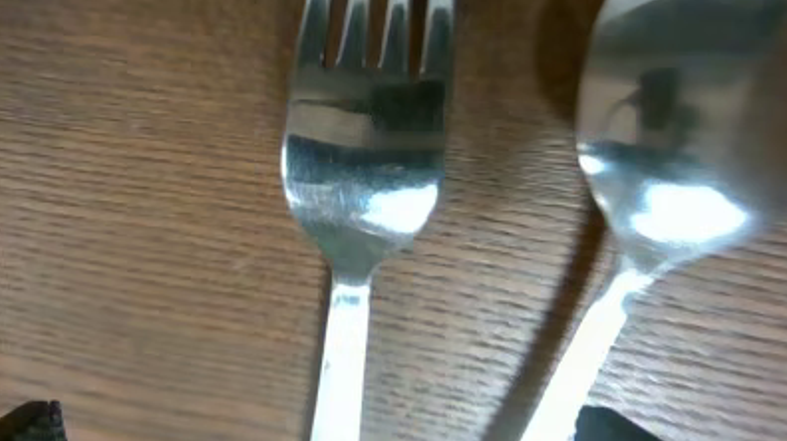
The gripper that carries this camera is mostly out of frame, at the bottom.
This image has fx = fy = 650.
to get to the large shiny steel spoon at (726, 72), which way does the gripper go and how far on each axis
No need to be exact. Move the gripper 6 centimeters right, 5 centimeters up and 3 centimeters forward.
